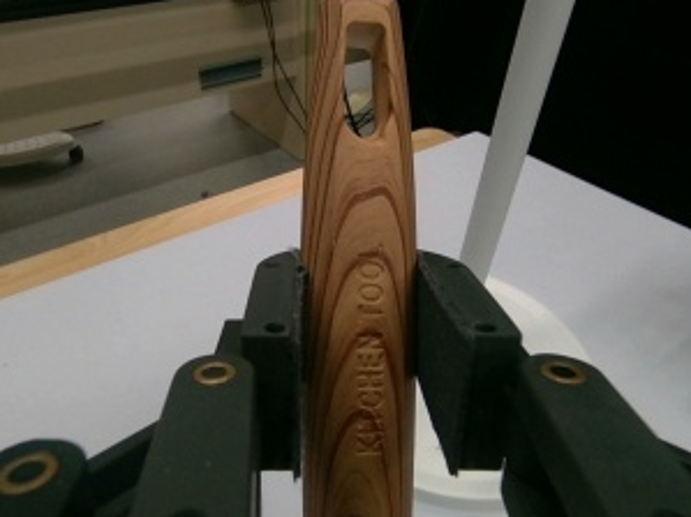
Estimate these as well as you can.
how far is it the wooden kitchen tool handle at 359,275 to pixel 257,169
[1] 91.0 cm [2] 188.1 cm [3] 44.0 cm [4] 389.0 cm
[2]
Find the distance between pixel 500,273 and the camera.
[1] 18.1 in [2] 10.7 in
[1]
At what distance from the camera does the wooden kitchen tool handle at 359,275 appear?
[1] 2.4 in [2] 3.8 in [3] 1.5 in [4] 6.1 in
[2]
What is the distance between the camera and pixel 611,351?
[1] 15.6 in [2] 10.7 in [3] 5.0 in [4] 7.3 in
[1]
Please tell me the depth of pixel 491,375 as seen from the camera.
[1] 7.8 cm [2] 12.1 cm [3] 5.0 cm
[1]
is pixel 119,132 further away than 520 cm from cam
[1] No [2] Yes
[1]
